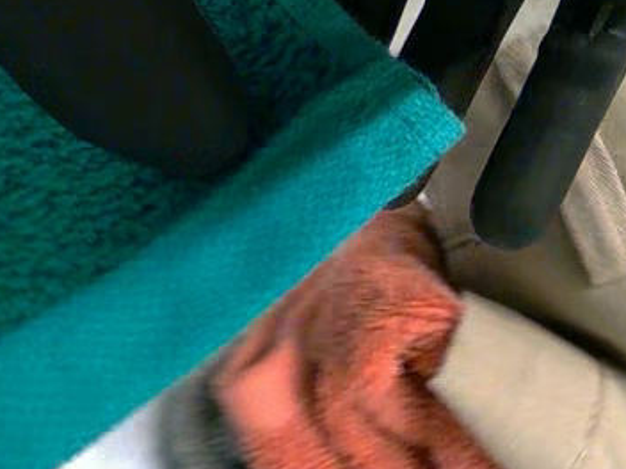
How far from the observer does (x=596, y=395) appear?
0.15m

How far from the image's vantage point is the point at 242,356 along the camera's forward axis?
18.3 cm

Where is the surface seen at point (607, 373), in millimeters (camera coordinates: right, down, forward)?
(63, 30, 151)

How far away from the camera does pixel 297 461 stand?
0.16 m

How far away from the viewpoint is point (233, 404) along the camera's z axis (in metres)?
0.17

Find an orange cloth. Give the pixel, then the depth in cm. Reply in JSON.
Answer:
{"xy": [356, 464], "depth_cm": 15.7}

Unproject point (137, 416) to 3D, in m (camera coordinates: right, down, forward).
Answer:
(-0.053, 0.055, 0.212)

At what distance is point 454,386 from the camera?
0.14 meters

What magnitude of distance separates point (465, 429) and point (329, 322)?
0.124ft

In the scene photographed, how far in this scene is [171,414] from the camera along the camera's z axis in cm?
22.3

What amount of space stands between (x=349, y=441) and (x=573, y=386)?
49mm

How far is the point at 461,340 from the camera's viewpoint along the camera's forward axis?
14.4 centimetres

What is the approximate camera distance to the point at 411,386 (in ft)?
0.49
